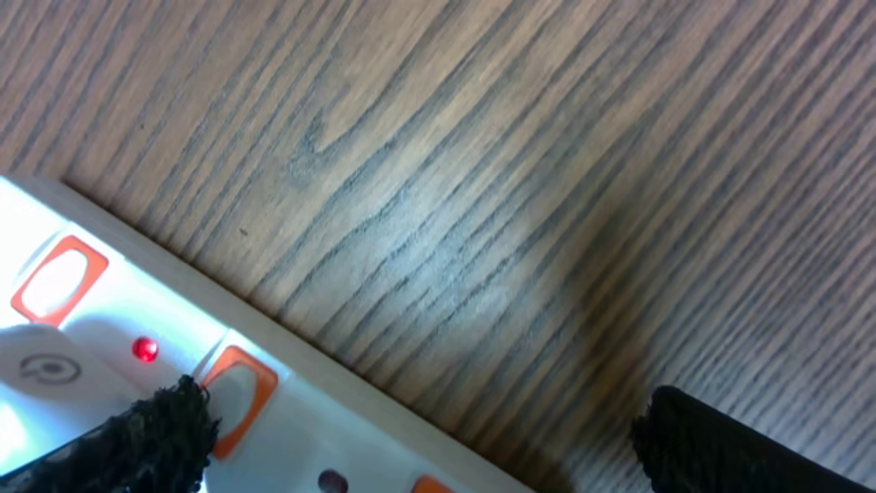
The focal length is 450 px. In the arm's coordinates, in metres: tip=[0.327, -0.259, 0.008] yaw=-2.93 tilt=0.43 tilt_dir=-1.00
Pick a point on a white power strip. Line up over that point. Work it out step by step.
White power strip: at (318, 433)
Spot straight below the gripper: (446, 376)
Error right in the image: about -0.026 m
Error up in the image: about -0.007 m
Image right, in the arm's axes = (cos(yaw), sin(yaw)) = (cos(-2.93), sin(-2.93)) = (-0.978, -0.210)
Image up, in the arm's axes = (-sin(yaw), cos(yaw)) = (0.210, -0.978)
Move = error right * image right + error up * image up = -0.026 * (-0.978, -0.210) + (-0.007) * (0.210, -0.978) = (0.024, 0.012) m
Goal = tip + move = (0.327, -0.259) + (0.024, 0.012) = (0.351, -0.247) m
Distance to move = sqrt(0.024^2 + 0.012^2) = 0.027 m
Already lined up (within 0.02 m)? 0.027 >= 0.02, so no
